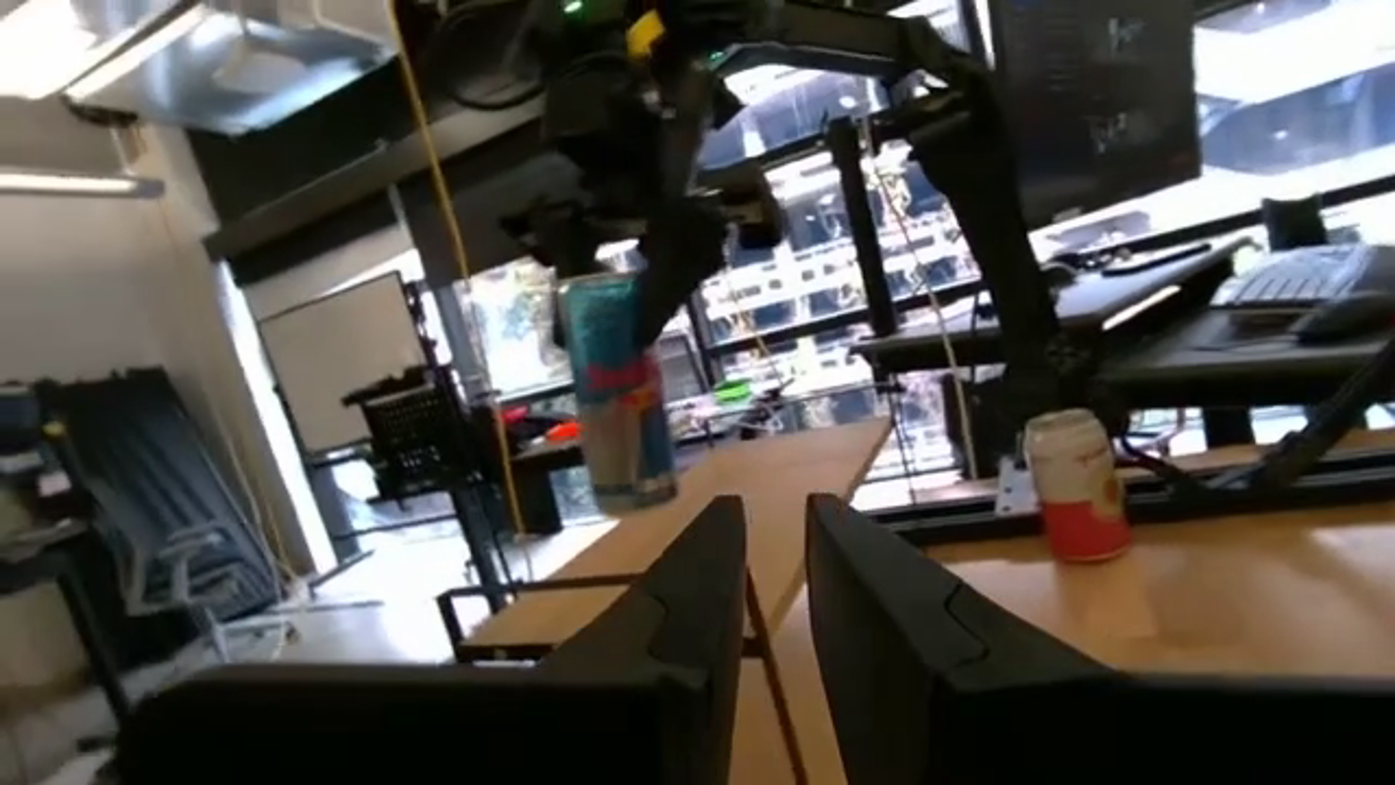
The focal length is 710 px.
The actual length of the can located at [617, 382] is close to 5.1 inches.
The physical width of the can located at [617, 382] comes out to 1.9 inches.
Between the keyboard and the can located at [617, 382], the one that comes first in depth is the can.
